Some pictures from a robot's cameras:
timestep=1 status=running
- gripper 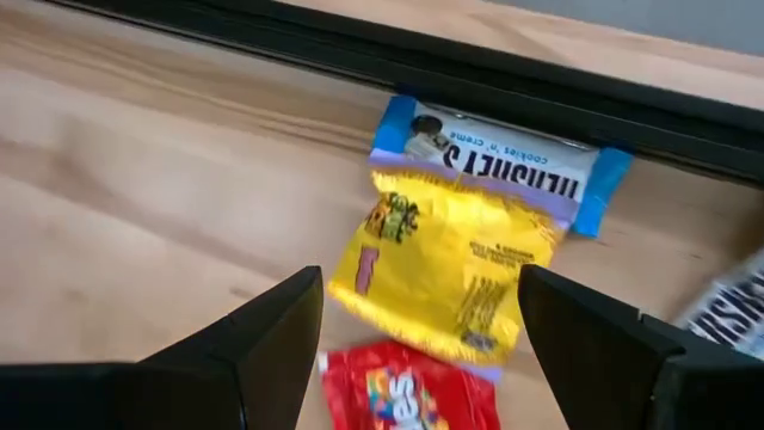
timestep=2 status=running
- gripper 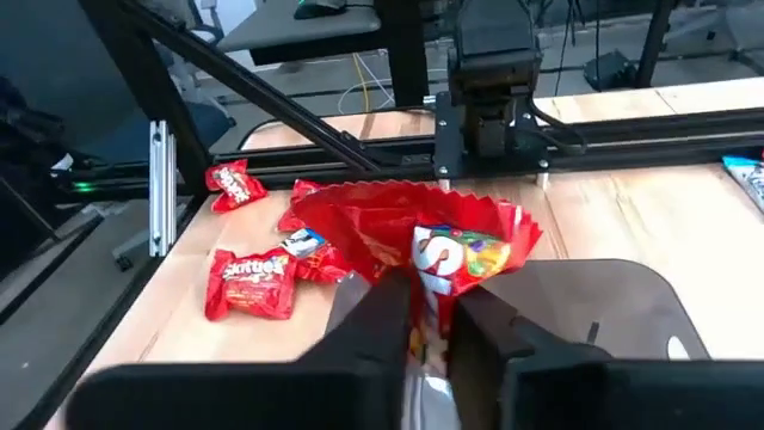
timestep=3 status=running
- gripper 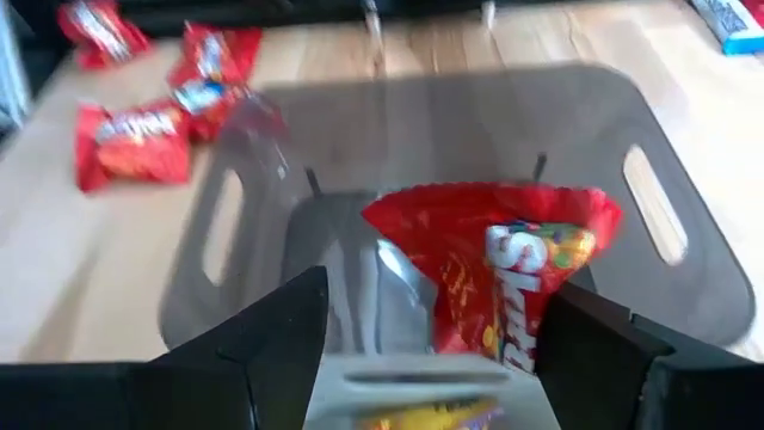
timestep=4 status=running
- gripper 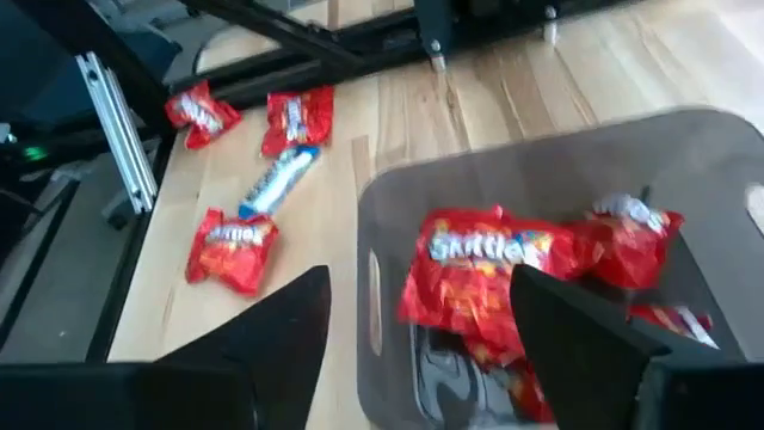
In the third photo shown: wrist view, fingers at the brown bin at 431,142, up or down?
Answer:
Up
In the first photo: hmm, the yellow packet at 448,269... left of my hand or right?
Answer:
Right
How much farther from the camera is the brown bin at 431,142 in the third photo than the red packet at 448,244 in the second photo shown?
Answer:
14 centimetres
